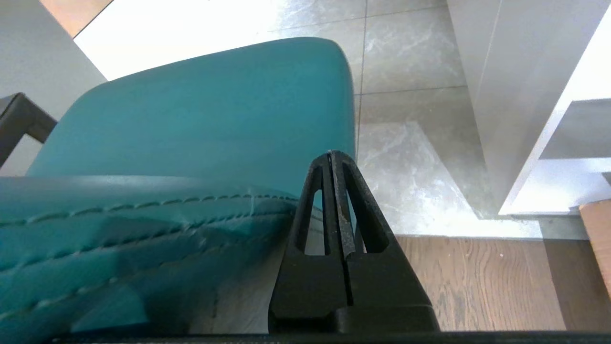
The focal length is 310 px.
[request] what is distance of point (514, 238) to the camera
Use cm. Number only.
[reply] 75.0
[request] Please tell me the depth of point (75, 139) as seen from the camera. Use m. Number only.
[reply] 0.350
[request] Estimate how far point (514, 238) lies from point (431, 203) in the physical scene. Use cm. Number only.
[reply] 20.8
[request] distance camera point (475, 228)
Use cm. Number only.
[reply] 78.9
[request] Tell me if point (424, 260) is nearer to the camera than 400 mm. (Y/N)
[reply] N.
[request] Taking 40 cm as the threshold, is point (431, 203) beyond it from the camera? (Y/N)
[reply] Y.
